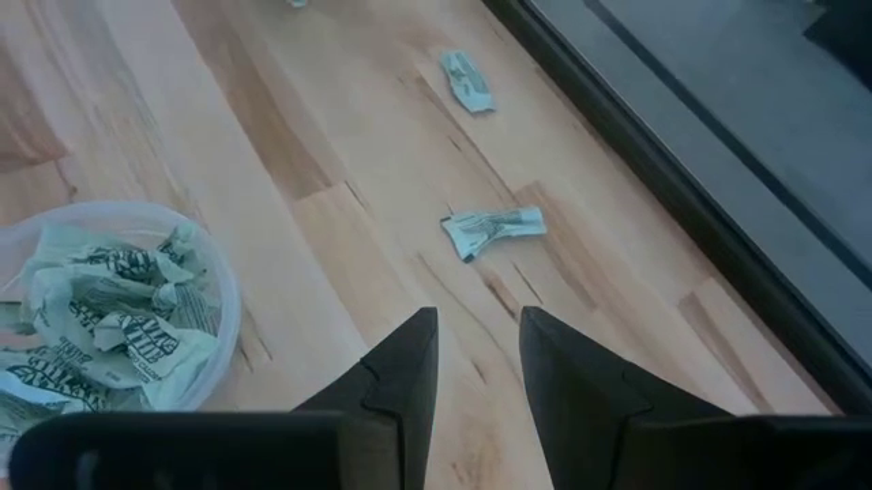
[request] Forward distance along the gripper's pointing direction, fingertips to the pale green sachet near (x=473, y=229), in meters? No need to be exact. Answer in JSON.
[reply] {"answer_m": 0.16}
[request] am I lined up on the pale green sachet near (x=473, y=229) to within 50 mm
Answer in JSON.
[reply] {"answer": true}
